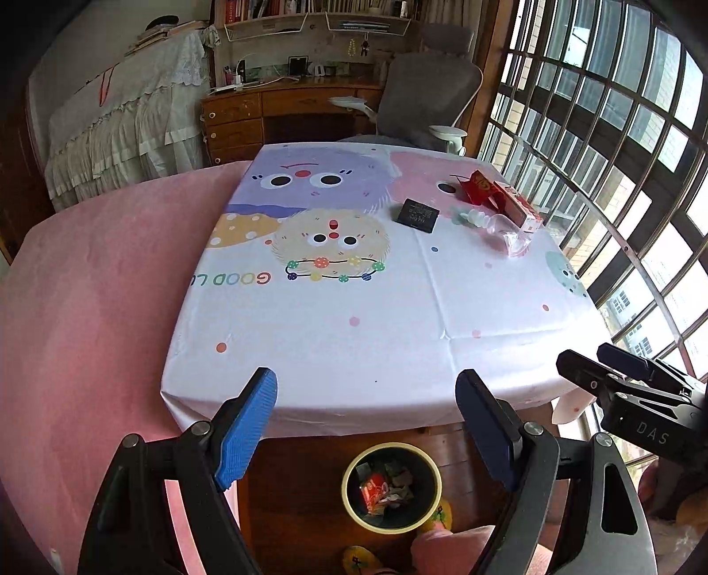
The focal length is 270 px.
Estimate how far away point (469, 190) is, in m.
0.539
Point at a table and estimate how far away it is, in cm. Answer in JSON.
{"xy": [354, 345], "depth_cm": 29.7}
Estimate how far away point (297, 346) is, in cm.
28.9
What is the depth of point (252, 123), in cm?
118.2
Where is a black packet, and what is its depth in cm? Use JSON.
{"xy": [417, 215], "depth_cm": 43.1}
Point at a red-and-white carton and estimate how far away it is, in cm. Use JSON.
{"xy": [518, 207], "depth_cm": 46.5}
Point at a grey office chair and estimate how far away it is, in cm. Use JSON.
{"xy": [425, 97], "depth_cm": 96.1}
